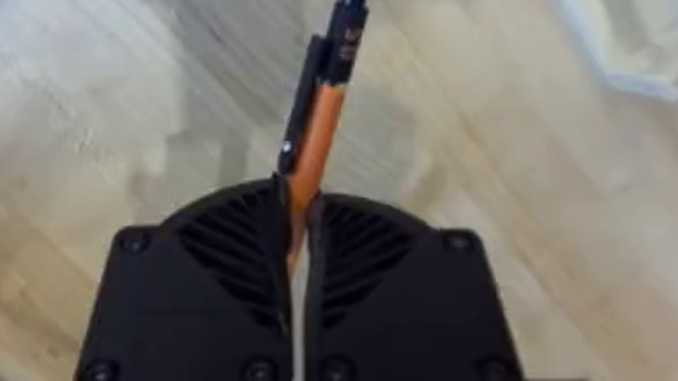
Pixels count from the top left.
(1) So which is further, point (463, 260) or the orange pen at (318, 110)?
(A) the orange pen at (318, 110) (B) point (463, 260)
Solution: A
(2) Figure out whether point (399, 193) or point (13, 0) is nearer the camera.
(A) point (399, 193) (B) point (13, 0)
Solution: B
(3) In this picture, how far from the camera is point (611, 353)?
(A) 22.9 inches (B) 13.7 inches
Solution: B
